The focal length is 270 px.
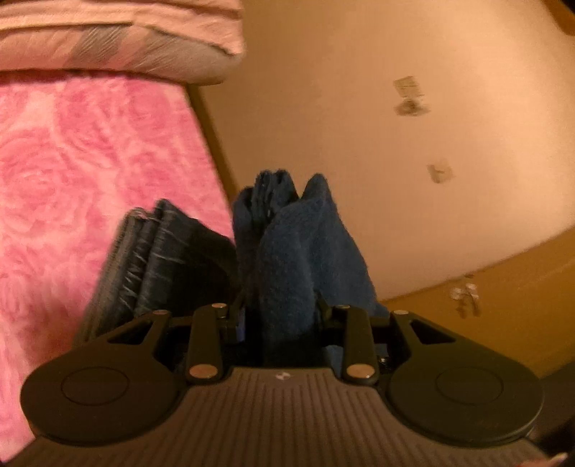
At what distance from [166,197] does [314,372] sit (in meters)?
0.335

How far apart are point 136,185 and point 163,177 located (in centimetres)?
4.9

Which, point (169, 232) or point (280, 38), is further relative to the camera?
point (280, 38)

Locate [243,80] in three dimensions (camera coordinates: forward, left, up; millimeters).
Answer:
(1164, 185, 728)

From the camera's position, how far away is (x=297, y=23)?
1000 mm

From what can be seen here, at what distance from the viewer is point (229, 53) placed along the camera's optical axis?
42.3cm

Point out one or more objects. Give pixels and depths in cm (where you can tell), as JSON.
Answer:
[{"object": "folded navy garment", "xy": [301, 258]}, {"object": "pink rose-patterned bed cover", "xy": [83, 179], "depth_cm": 23.8}]

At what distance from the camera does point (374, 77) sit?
96.2cm

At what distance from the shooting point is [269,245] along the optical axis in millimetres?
120

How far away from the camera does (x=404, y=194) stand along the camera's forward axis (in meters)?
1.034

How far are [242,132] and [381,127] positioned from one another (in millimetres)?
649

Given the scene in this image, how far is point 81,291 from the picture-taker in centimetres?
20.7

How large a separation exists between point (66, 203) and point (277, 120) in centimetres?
107.4

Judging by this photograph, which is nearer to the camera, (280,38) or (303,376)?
(303,376)

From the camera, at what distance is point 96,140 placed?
0.260 m

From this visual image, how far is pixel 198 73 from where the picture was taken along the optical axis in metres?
0.416

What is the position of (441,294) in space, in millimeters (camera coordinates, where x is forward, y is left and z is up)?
(979, -691, -281)

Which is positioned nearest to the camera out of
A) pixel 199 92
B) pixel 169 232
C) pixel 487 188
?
pixel 169 232
